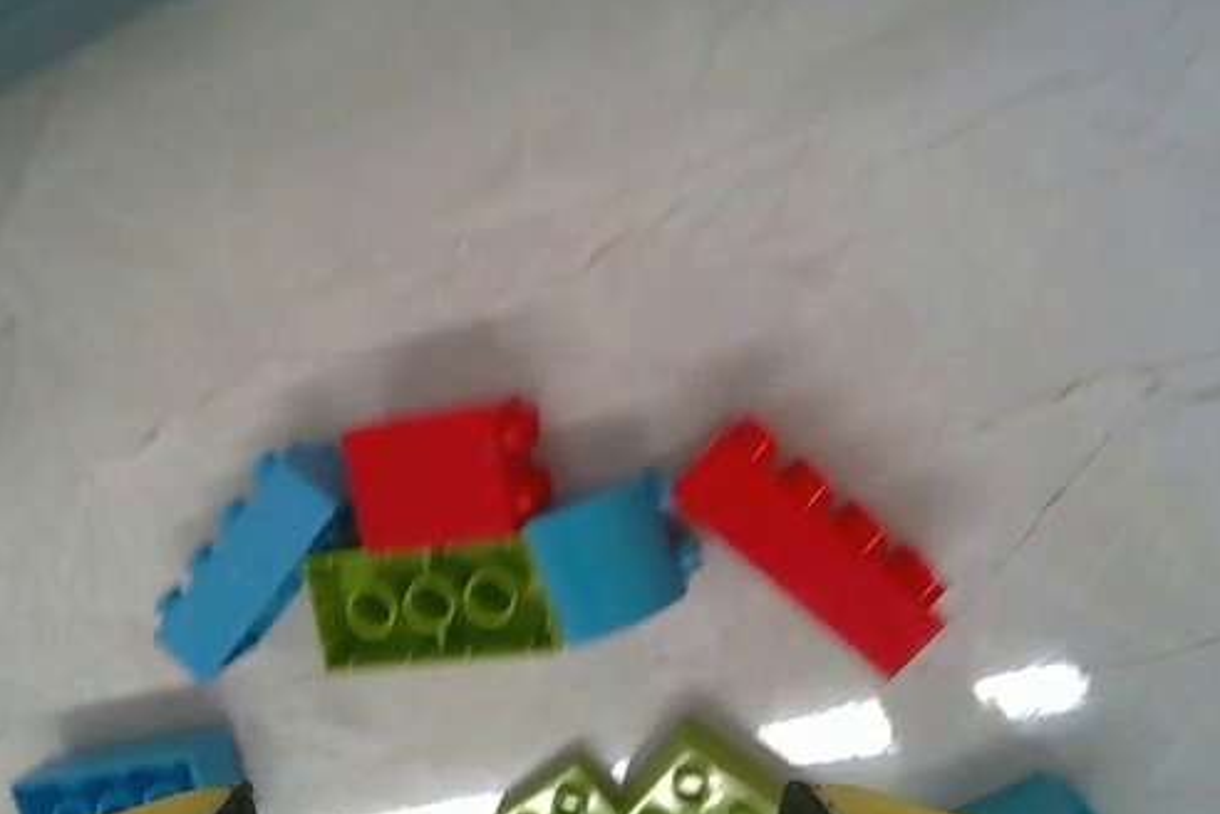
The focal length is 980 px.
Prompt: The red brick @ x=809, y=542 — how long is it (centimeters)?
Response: 6.4 centimeters.

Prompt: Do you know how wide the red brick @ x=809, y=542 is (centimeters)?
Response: 2.5 centimeters.

